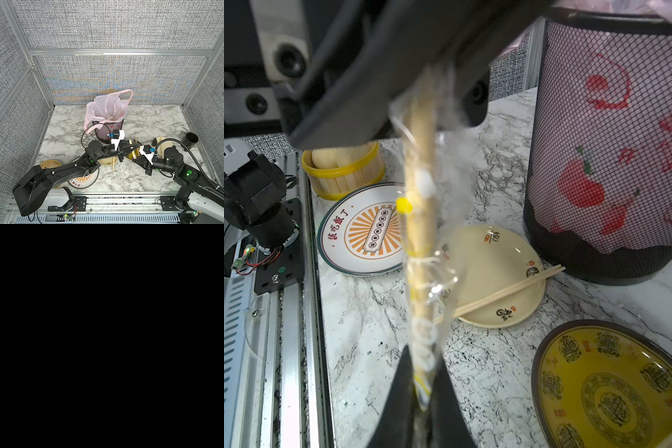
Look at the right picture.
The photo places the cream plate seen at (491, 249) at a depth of 394 mm.
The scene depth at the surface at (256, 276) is 375 mm.
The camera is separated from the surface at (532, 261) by 364 mm.
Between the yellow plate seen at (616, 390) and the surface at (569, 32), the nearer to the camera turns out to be the surface at (569, 32).
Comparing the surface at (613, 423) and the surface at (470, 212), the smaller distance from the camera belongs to the surface at (613, 423).
